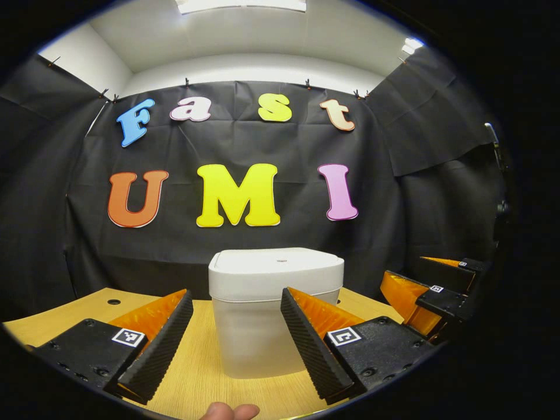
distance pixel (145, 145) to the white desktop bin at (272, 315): 38 inches
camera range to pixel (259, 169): 32 inches
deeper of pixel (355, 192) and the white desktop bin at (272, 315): Pixel (355, 192)
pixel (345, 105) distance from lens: 37 inches
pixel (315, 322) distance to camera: 4 inches
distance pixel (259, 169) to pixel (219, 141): 10 inches
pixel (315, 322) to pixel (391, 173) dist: 38 inches
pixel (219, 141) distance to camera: 31 inches
